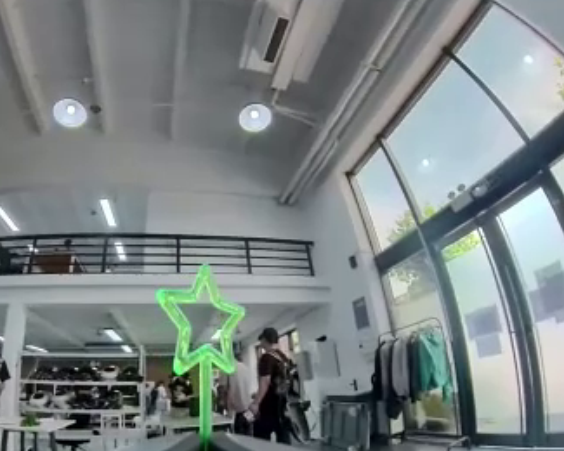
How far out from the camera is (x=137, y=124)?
5.48 metres

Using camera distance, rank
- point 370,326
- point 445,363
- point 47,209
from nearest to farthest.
point 445,363
point 370,326
point 47,209

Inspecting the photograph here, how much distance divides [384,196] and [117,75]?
545.0cm

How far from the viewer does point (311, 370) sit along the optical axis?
4.50 m

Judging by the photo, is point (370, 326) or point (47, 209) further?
point (47, 209)

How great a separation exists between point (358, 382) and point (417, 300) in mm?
1596

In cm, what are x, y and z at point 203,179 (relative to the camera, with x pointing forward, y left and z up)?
(580.3, 168.0, 107.4)

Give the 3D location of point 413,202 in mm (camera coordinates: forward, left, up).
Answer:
(4040, -1960, 405)

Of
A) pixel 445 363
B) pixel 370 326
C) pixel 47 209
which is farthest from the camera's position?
pixel 47 209

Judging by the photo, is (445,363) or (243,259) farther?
(243,259)

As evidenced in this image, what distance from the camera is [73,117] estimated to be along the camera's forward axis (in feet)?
11.34

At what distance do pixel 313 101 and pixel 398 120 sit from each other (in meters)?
1.79

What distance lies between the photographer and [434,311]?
3389 millimetres

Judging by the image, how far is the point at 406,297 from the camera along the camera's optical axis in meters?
3.89

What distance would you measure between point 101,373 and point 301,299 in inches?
147.28

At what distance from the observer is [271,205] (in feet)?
20.38

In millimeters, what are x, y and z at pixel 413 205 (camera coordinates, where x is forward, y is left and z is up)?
(4009, -1947, 352)

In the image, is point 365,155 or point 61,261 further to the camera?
point 365,155

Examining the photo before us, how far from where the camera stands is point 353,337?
424.5 cm

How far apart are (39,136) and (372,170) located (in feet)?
24.02

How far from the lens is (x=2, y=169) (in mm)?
3988

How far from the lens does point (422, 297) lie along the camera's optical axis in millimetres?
3639

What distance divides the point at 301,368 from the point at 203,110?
18.843 feet
